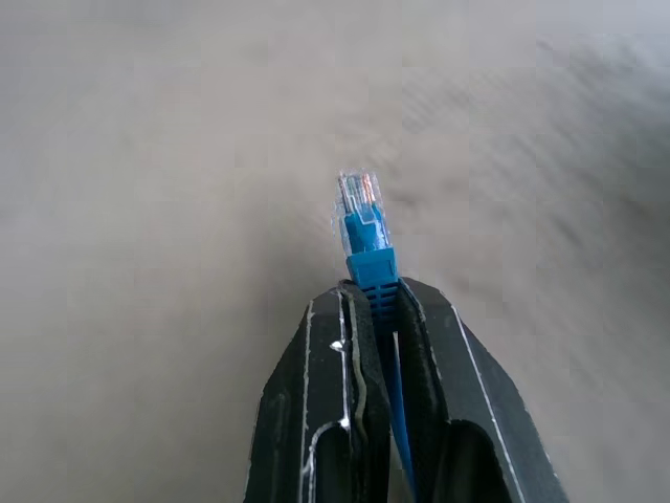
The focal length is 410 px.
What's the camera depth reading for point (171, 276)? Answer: 123 millimetres
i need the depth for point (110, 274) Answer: 126 millimetres
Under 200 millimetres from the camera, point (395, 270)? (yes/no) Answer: yes
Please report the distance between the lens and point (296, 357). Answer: 68 millimetres
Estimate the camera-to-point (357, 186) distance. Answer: 103 millimetres
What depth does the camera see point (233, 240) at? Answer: 125 millimetres
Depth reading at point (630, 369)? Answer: 95 millimetres
